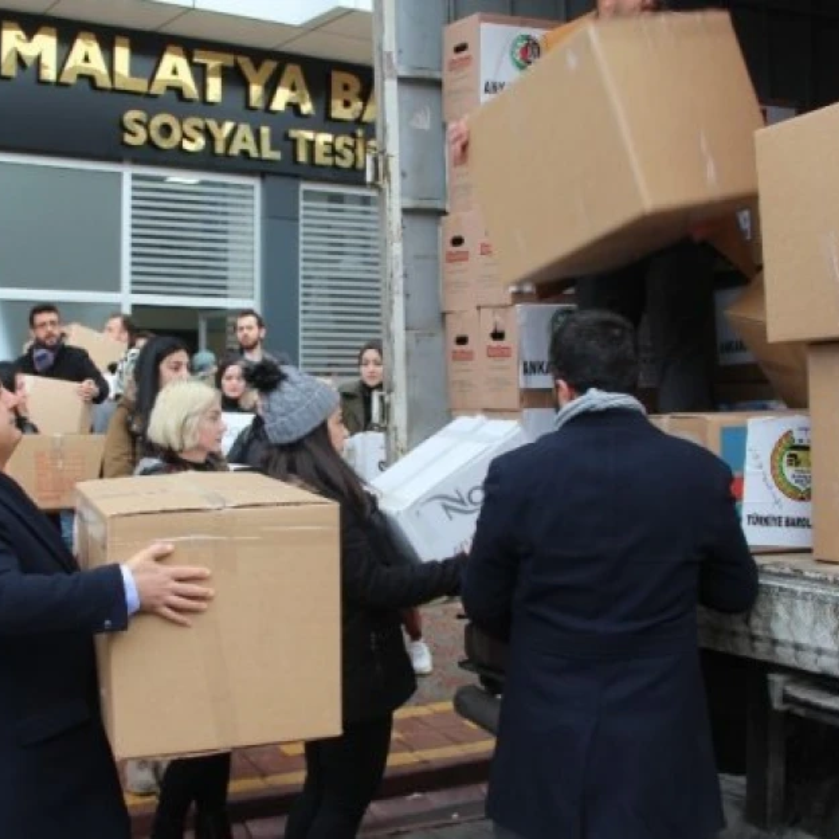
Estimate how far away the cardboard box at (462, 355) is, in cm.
422.7
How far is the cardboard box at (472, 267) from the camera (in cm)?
418.0
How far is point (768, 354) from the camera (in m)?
3.072
